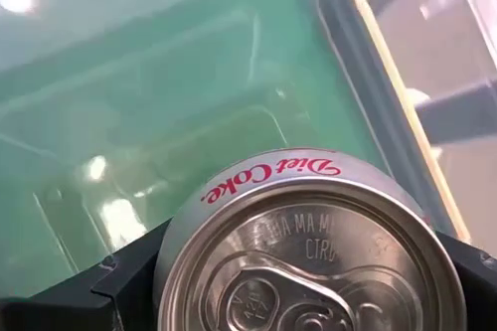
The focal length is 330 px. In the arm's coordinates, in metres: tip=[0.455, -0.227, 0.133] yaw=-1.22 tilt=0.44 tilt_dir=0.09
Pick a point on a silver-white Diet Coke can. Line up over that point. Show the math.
Silver-white Diet Coke can: at (308, 278)
Where the gripper would land: (293, 233)
Error right in the picture ~ -0.007 m (measured in the arm's xy plane; from this camera angle, the point appears right of the landing spot)
Error up in the picture ~ -0.003 m
Picture right, in the arm's axes = (cos(yaw), sin(yaw)) = (cos(-1.22), sin(-1.22)) = (0.344, -0.939)
Picture up, in the arm's axes = (-sin(yaw), cos(yaw)) = (0.939, 0.344)
Move = error right * picture right + error up * picture up = -0.007 * (0.344, -0.939) + (-0.003) * (0.939, 0.344) = (-0.005, 0.006) m
New position = tip + move = (0.455, -0.227) + (-0.005, 0.006) = (0.450, -0.221) m
Length of the move = sqrt((-0.005)**2 + 0.006**2) = 0.008 m
Already lined up (within 0.02 m)? 0.008 < 0.02, so yes
